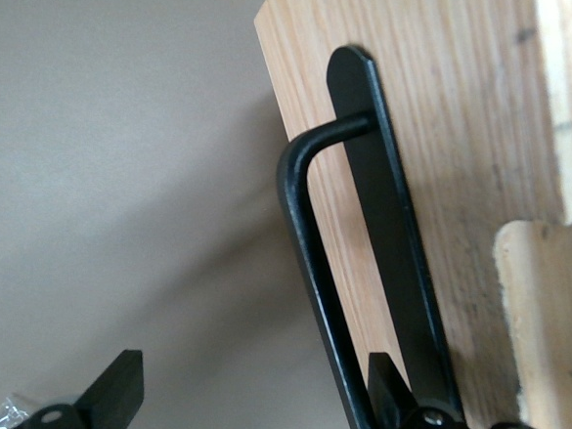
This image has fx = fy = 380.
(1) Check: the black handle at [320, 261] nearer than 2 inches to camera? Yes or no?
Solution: No.
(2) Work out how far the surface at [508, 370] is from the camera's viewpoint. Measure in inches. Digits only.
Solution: 4.2
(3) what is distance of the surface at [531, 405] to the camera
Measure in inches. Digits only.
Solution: 4.2
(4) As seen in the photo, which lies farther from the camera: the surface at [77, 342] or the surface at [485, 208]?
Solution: surface at [77, 342]
